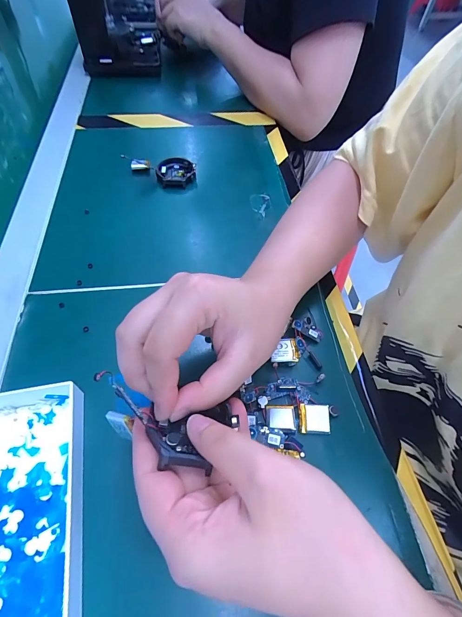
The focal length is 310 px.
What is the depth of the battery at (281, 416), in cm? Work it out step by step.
Edges: (266, 418), (295, 418)
True size ≈ 2.3 cm
Apparent size = 295 - 266 = 29 px
Depth = focal length · true size / apparent size = 310 · 2.3 / 29 = 24.6 cm
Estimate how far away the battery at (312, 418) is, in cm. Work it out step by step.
Edges: (299, 418), (329, 418)
True size ≈ 2.4 cm
Apparent size = 329 - 299 = 30 px
Depth = focal length · true size / apparent size = 310 · 2.4 / 30 = 24.8 cm
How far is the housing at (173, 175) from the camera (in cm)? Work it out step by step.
Edges: (155, 173), (196, 173)
True size ≈ 5.3 cm
Apparent size = 196 - 155 = 41 px
Depth = focal length · true size / apparent size = 310 · 5.3 / 41 = 40.1 cm
